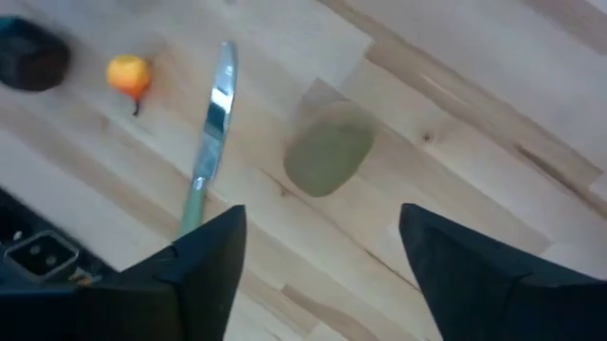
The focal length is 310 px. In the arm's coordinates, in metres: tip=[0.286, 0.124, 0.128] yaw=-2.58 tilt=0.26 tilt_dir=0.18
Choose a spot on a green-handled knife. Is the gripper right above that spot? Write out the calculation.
Green-handled knife: pixel (213, 132)
Going straight down, the gripper lands at: (354, 159)
Error right in the image: about -0.119 m
Error up in the image: about 0.010 m
Image right, in the arm's axes = (cos(yaw), sin(yaw)) = (cos(-2.58), sin(-2.58)) = (-0.846, -0.533)
Image up, in the arm's axes = (-sin(yaw), cos(yaw)) = (0.533, -0.846)
Move = error right * image right + error up * image up = -0.119 * (-0.846, -0.533) + 0.010 * (0.533, -0.846) = (0.106, 0.055) m
Target = tip + move = (0.286, 0.124) + (0.106, 0.055) = (0.392, 0.179) m
Length of the move = sqrt(0.106^2 + 0.055^2) = 0.119 m
Lined up (within 0.02 m)? 0.119 >= 0.02, so no
